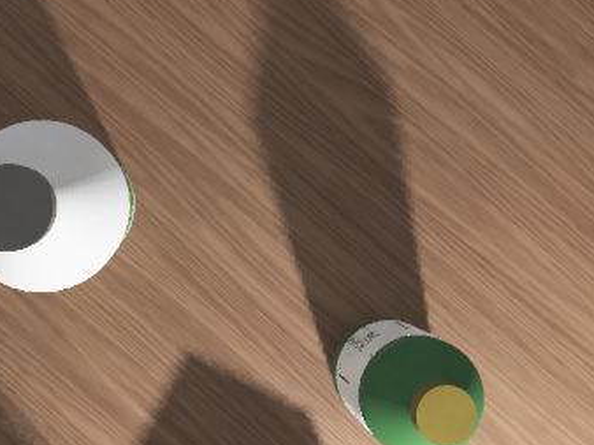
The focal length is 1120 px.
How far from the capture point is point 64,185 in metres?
0.44

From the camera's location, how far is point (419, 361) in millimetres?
585

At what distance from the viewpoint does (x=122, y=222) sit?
492 mm

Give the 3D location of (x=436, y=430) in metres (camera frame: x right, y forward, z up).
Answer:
(0.068, 0.555, -0.101)

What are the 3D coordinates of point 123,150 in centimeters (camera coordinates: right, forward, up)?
(-10.6, 68.0, 4.4)

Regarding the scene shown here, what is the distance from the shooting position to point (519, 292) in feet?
2.34

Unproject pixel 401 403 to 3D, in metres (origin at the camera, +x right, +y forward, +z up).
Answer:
(0.053, 0.576, -0.091)

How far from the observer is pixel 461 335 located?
70.9 cm

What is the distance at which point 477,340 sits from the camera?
0.71 meters

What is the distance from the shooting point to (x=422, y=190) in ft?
2.31

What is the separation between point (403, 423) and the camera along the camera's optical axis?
0.58 meters

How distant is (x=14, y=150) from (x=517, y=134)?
35.9 centimetres

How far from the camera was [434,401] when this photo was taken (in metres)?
0.56
